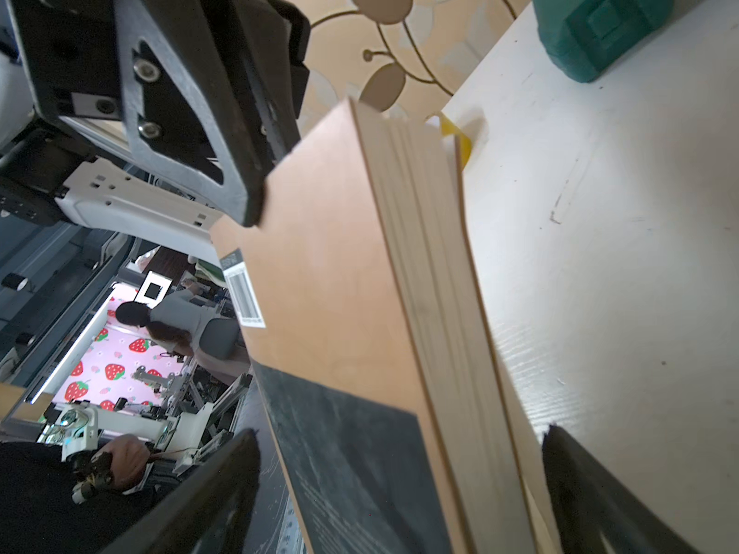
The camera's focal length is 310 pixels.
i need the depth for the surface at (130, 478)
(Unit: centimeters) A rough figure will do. 92 centimetres
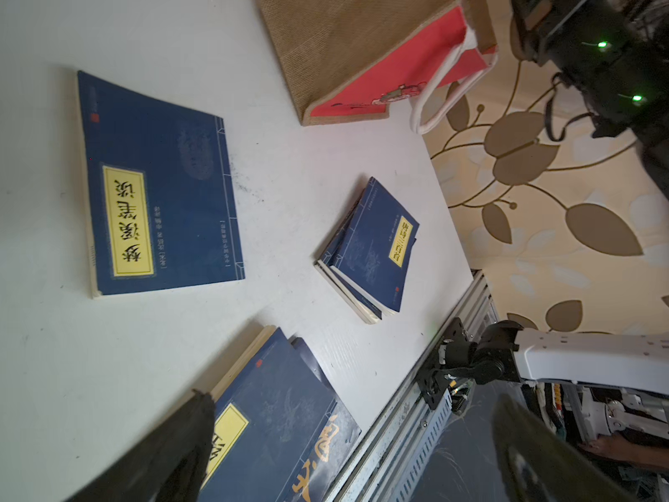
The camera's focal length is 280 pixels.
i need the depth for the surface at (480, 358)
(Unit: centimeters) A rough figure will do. 47 centimetres
